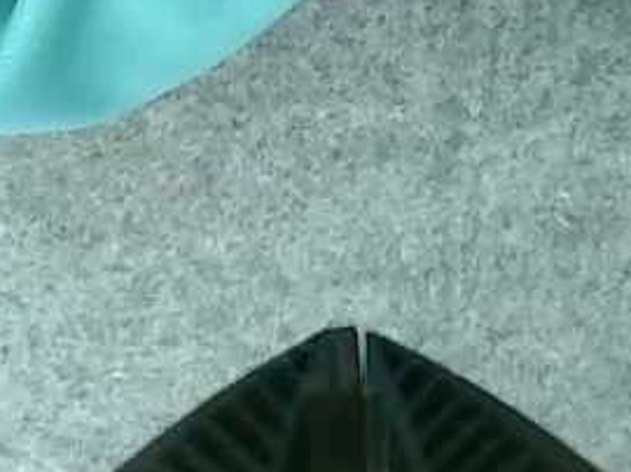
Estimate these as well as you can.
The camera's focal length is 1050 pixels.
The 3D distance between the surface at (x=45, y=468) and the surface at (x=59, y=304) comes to 4.1cm.
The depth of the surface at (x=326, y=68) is 21.4cm.
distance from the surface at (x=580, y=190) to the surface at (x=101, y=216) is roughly 10.2cm
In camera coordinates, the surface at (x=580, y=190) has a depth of 21.3cm.
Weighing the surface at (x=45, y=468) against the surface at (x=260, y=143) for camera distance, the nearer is the surface at (x=260, y=143).
